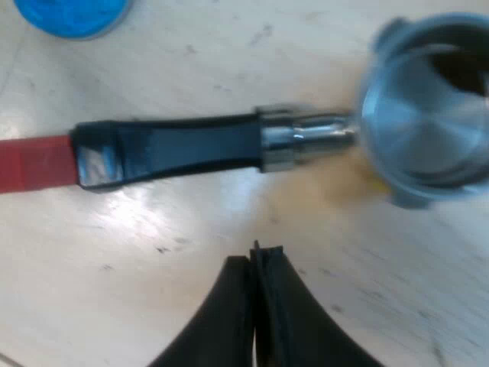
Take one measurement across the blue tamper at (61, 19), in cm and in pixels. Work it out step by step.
Actual size ≈ 3.8 cm
Endpoints: (25, 19), (122, 19)
Size in the image = 122 - 25 = 97 px
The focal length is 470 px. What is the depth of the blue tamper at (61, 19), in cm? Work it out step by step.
Depth = focal length · actual size / size in the image = 470 · 3.8 / 97 = 18.4 cm
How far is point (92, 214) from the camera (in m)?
0.208
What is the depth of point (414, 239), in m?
0.194
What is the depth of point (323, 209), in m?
0.196
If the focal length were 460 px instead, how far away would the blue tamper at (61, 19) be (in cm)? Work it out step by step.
Depth = focal length · actual size / size in the image = 460 · 3.8 / 97 = 18.0 cm
